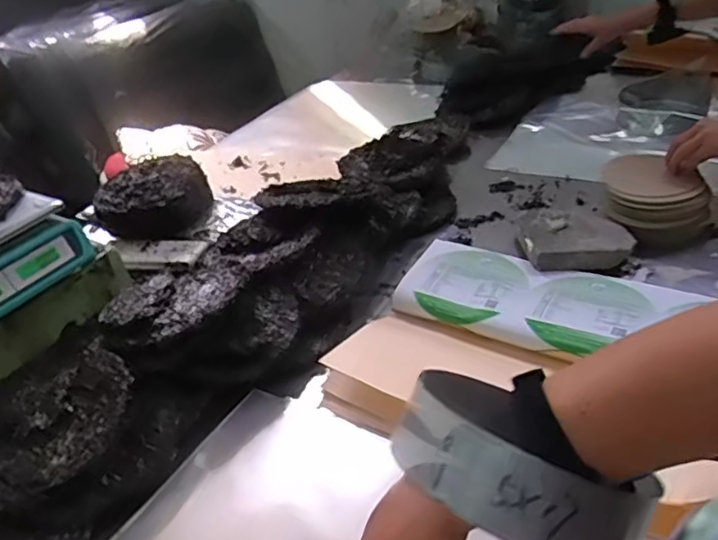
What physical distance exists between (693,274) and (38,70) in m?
2.226

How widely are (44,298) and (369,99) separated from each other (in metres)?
1.028

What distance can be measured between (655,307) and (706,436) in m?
0.487

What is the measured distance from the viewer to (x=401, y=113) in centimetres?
151.7

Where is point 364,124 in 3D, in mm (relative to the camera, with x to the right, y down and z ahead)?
(14, -361, 1516)

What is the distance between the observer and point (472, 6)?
2.058 m

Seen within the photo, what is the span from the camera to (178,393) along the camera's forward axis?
723 millimetres

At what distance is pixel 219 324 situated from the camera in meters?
0.756

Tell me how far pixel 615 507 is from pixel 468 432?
88 millimetres

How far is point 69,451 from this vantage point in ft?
2.113

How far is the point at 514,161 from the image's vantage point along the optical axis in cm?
126.5

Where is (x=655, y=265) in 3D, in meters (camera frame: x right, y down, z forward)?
(0.422, -0.006, 0.868)

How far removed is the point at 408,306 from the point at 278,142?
2.515 feet

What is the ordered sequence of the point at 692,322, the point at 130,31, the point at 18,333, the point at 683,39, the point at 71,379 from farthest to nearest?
1. the point at 130,31
2. the point at 683,39
3. the point at 18,333
4. the point at 71,379
5. the point at 692,322

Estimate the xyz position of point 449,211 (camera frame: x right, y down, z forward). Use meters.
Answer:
(0.159, -0.103, 1.068)

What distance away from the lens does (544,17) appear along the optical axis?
1.624 metres

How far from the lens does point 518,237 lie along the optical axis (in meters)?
0.958

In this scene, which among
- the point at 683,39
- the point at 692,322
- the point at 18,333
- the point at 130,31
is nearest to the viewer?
the point at 692,322

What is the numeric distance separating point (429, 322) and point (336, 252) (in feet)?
0.604

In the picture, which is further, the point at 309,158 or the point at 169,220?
the point at 309,158

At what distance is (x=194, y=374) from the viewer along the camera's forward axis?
29.07 inches

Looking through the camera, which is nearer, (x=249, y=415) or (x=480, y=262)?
(x=249, y=415)

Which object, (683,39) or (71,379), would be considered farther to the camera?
(683,39)
